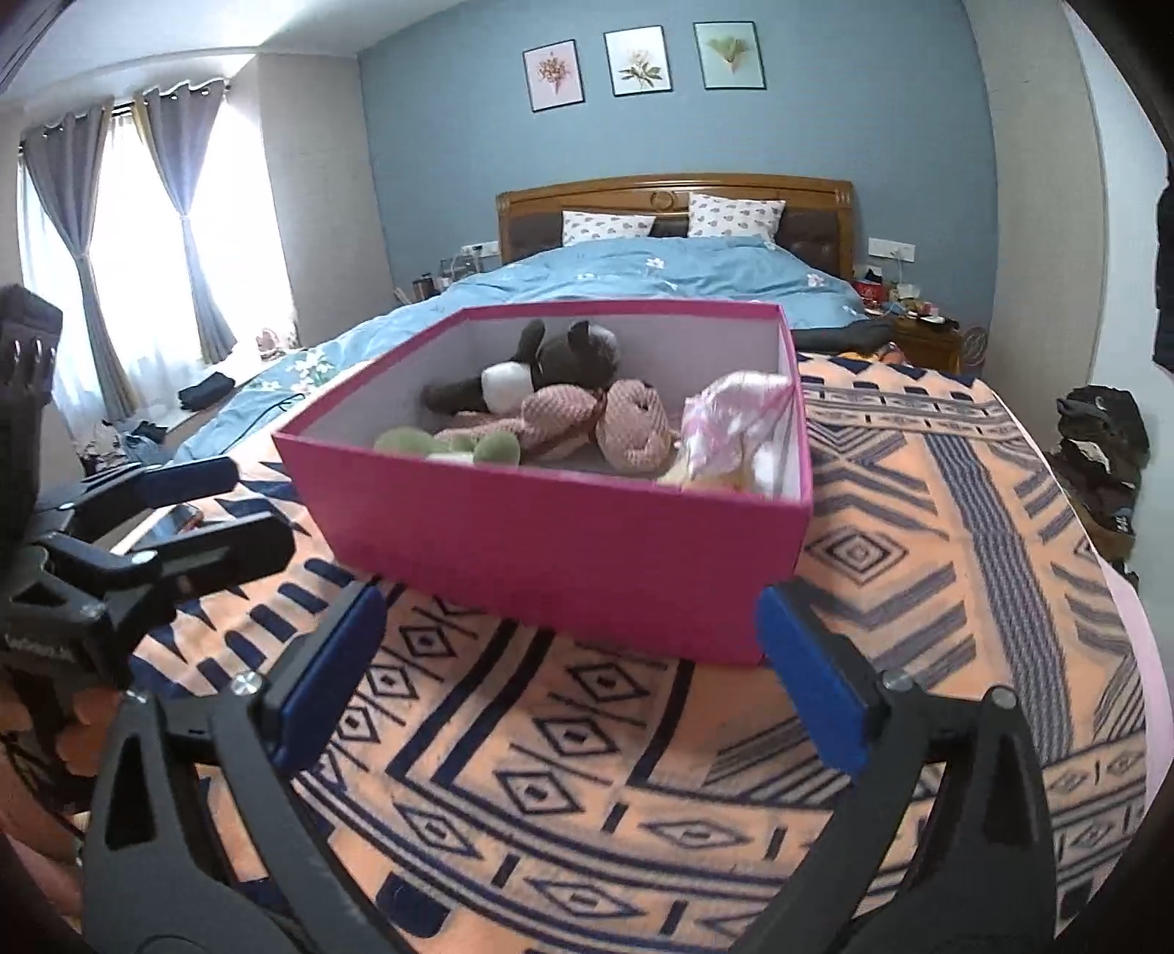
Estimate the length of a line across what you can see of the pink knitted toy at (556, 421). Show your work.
True size ≈ 5.5 cm
Edges: (552, 459), (561, 385)
Size in the image = sqrt((561 - 552)^2 + (459 - 385)^2) = 75 px
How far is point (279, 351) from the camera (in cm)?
212.6
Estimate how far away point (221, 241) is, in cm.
166.0
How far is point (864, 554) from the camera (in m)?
0.227
